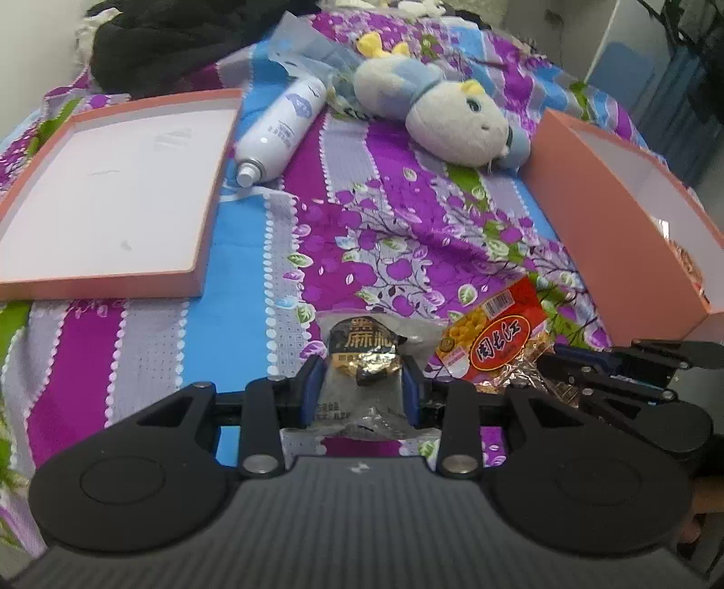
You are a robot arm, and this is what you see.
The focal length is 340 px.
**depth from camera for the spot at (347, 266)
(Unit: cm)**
28.7cm

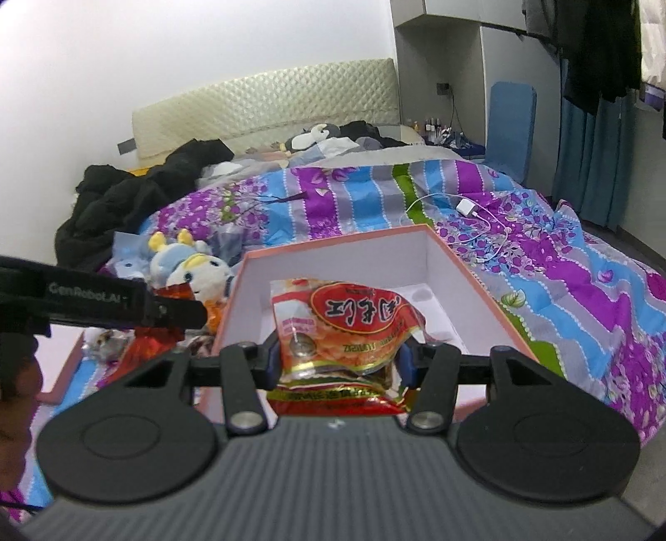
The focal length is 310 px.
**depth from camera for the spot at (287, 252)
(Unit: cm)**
49.8cm

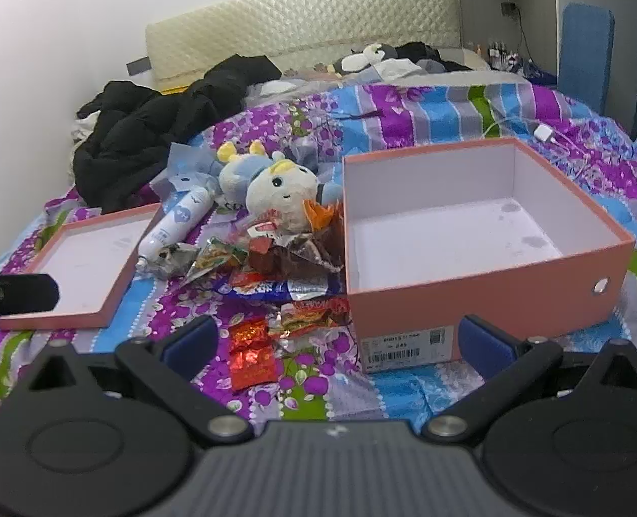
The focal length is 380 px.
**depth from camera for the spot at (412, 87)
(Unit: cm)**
85.0cm

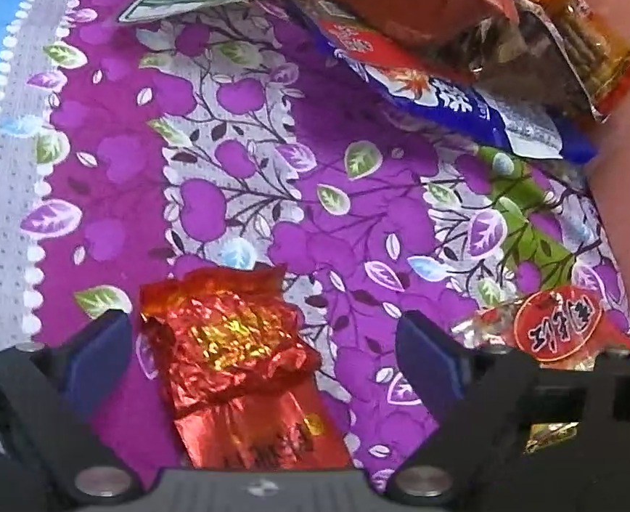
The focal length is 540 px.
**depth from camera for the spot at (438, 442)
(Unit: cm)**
7.3cm

